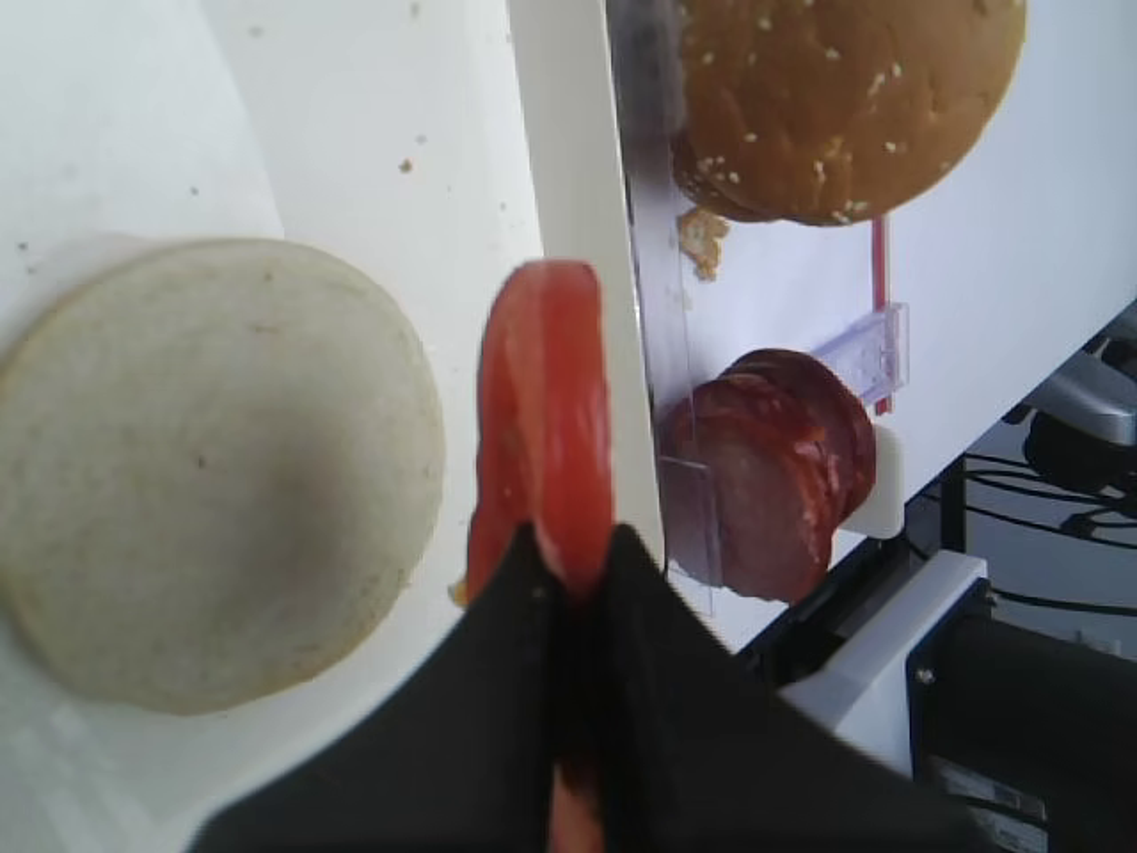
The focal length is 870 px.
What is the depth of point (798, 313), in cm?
32.6
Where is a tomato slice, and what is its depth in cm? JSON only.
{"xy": [542, 386], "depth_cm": 10.3}
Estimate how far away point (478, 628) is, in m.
0.088
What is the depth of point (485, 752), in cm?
6.5
